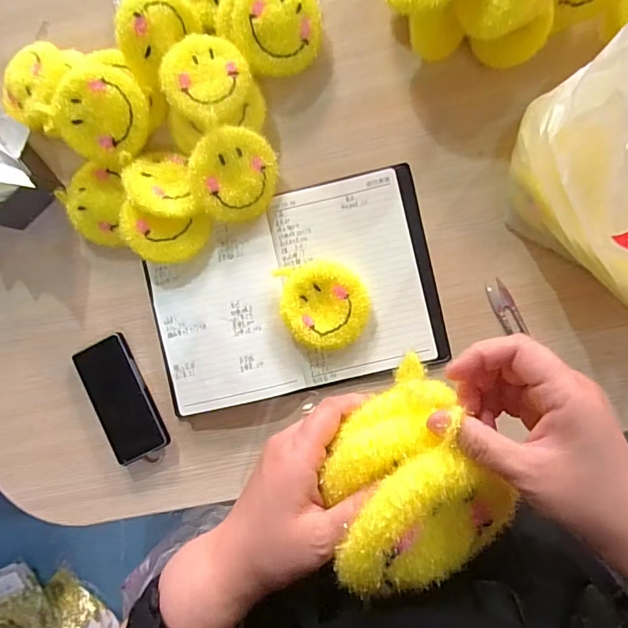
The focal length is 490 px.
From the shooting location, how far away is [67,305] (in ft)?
2.195

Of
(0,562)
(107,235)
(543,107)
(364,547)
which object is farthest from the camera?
(0,562)

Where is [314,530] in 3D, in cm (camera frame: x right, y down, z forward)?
(0.0, 12.1, 27.3)

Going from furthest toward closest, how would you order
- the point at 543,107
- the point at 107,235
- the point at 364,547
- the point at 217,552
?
the point at 107,235 > the point at 543,107 > the point at 217,552 > the point at 364,547

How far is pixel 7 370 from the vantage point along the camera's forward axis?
0.682 m

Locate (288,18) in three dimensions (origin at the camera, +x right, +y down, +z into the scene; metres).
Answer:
(-0.031, -0.354, 0.582)

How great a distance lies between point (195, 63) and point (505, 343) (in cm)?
50.9

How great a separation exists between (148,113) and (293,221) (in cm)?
22.2

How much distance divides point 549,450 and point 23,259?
0.695m

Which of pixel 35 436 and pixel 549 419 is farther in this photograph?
pixel 35 436

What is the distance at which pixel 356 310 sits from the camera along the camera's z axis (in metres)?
0.603

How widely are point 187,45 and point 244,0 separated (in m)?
0.085

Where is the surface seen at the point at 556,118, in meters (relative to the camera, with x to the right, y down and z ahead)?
(0.221, -0.178, 0.444)

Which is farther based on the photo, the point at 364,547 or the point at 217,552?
the point at 217,552

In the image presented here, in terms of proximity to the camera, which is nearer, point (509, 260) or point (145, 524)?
point (509, 260)

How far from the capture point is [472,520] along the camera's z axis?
0.960 ft

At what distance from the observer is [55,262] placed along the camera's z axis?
67.3cm

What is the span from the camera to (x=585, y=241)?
480mm

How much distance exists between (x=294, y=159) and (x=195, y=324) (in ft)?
0.820

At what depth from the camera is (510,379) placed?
0.922 feet

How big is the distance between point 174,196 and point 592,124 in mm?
444

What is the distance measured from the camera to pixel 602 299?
593 millimetres

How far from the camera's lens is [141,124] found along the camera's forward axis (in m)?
0.597
